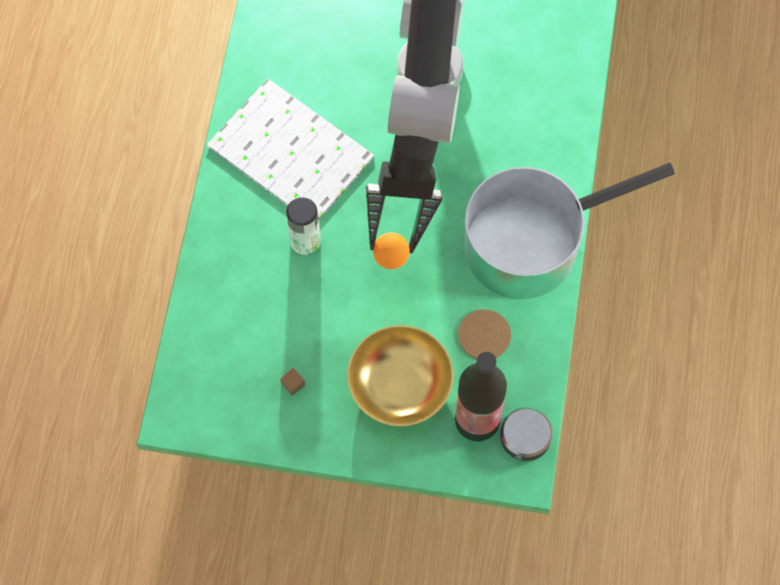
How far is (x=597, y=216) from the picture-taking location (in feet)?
12.073

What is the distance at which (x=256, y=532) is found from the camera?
11.237ft

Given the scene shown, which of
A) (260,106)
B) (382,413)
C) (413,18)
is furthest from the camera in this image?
(260,106)

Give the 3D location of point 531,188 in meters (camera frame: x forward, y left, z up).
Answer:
(2.931, -0.247, 0.180)

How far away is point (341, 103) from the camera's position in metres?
3.040

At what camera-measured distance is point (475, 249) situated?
2811 mm

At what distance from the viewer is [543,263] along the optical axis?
2.921 meters

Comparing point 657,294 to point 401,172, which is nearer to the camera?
point 401,172

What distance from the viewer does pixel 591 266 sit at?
363.6cm

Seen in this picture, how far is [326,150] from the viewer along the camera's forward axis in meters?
2.993

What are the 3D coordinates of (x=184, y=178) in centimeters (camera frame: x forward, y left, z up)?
(371.5, 45.4, 25.2)

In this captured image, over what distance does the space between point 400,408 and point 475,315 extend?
0.211 meters

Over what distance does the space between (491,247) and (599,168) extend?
0.862 m

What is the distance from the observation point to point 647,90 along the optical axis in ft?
12.443

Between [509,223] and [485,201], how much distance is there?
0.059 metres

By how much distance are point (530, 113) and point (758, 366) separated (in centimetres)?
88.1

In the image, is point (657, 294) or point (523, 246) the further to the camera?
point (657, 294)
